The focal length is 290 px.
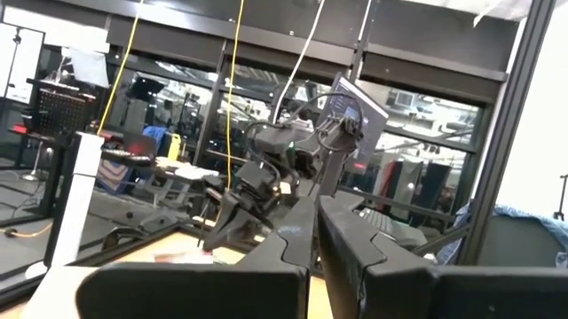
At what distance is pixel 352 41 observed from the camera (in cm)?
313.4

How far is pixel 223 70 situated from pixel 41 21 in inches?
88.27

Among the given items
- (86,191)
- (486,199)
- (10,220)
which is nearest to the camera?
(486,199)

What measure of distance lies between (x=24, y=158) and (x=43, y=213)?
116.8 cm

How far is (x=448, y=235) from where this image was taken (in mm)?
704

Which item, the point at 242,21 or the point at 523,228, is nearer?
the point at 523,228

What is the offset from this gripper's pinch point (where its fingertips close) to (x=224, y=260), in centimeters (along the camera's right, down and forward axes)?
(-15.6, 21.2, 56.9)

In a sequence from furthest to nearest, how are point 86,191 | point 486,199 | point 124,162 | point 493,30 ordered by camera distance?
1. point 493,30
2. point 124,162
3. point 86,191
4. point 486,199

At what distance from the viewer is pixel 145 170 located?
202.6 centimetres

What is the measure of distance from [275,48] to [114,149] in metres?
1.924

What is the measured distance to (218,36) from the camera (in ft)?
10.662

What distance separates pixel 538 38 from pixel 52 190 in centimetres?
326.8

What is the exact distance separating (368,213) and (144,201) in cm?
279.8

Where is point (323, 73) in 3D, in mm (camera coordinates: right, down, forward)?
(408, -995, 3188)

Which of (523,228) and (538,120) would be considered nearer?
(523,228)

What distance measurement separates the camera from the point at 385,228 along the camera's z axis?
113.4 cm

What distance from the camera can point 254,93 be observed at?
134.25 inches

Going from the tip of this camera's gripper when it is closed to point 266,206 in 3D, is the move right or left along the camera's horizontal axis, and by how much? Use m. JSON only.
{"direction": "left", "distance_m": 0.042}

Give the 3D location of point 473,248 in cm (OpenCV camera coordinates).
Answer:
(45.0, 20.8, 68.6)

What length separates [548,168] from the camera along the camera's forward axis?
261.0 cm

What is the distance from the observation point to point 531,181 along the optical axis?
2.674 metres

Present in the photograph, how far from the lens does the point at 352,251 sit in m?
0.067

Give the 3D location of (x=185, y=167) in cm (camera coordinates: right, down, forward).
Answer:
(-78.8, 4.3, 224.3)

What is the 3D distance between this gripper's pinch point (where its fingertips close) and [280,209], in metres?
0.381

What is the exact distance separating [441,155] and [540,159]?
853mm

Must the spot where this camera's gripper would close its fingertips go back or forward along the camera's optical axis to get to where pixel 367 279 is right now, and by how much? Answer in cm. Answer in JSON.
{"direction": "back", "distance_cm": 5.1}

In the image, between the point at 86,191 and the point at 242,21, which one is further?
the point at 242,21
